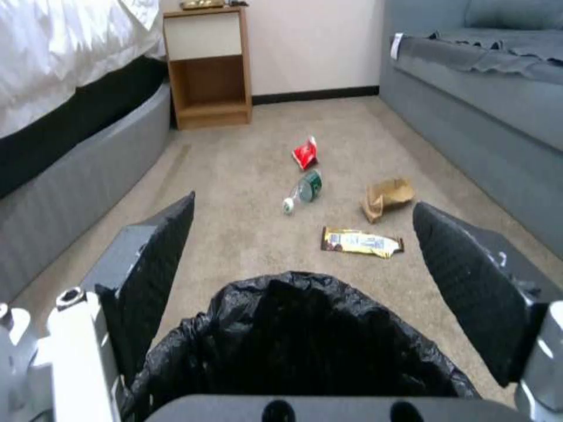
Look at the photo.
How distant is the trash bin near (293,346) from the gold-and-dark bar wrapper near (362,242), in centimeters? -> 55.4 cm
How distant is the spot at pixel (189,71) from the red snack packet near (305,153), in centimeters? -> 98.8 cm
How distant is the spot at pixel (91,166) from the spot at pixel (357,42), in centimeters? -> 153.1 cm
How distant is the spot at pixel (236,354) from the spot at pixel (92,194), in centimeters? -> 85.6 cm
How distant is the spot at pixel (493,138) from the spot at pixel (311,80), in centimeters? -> 117.0 cm
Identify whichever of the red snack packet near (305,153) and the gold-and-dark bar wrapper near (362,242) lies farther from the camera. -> The red snack packet
